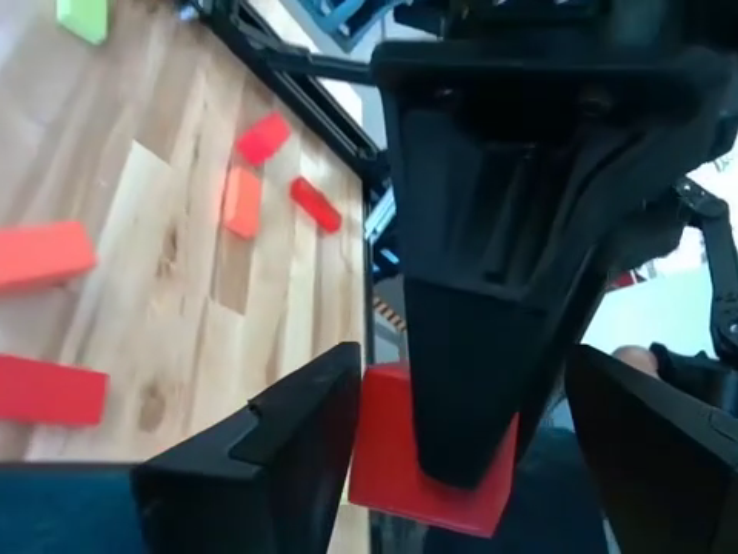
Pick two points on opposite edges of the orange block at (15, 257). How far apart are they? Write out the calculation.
Real size ≈ 3.3 cm
Opposite edges: (9, 228), (22, 289)
Size in the image = sqrt((22 - 9)^2 + (289 - 228)^2) = 62 px
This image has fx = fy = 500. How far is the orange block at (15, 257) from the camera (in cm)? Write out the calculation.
Depth = focal length * real size / size in the image = 500 * 3.3 / 62 = 26.6 cm
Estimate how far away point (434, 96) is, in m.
0.09
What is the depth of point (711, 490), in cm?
6.2
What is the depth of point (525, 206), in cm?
9.3
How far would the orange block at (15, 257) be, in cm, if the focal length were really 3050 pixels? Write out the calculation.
Depth = focal length * real size / size in the image = 3050 * 3.3 / 62 = 162.3 cm
